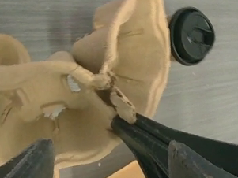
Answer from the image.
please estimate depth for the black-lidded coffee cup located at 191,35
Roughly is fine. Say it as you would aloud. Nineteen inches.
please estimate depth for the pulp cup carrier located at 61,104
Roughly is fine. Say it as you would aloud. Ten inches.
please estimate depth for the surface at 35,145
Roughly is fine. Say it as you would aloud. Five inches.
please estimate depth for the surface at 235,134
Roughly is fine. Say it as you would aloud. Twenty-eight inches.
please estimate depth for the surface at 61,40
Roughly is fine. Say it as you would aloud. Eighteen inches.
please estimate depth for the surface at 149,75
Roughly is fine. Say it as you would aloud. Eleven inches.
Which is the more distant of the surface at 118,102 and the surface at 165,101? The surface at 165,101.
